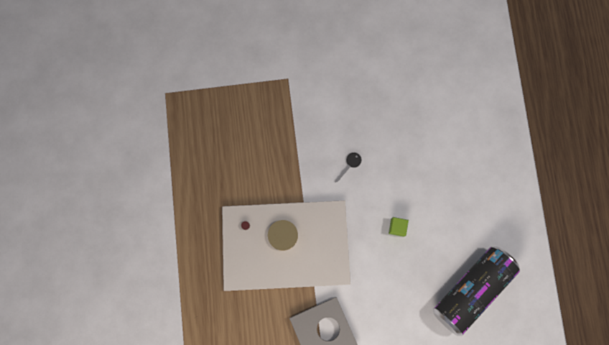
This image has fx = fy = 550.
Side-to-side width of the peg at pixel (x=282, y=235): 0.046 m
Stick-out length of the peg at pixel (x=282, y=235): 0.008 m
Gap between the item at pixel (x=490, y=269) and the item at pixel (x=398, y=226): 0.099 m
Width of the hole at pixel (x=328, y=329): 0.034 m
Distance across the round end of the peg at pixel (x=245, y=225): 0.013 m
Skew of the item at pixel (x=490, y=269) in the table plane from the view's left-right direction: 45°
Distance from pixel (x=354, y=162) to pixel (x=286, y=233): 0.156 m
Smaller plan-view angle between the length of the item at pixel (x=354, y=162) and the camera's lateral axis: 59°
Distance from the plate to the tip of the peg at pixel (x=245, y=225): 0.007 m
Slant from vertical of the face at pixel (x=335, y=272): 90°
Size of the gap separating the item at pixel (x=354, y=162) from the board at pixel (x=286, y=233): 0.031 m
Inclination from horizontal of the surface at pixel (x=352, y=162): 1°
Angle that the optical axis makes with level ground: 78°
